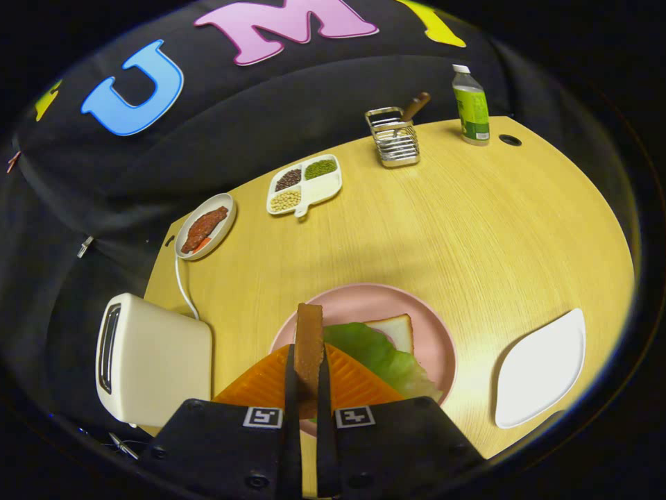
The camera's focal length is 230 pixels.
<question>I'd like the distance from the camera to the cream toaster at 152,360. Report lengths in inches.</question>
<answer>6.7 in</answer>
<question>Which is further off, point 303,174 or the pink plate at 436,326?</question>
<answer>Point 303,174</answer>
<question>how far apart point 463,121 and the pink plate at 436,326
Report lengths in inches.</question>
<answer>16.4 in</answer>
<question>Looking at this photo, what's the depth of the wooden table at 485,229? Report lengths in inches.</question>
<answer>9.8 in</answer>
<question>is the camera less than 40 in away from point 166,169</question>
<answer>Yes</answer>
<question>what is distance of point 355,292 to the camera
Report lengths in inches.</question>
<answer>9.7 in</answer>
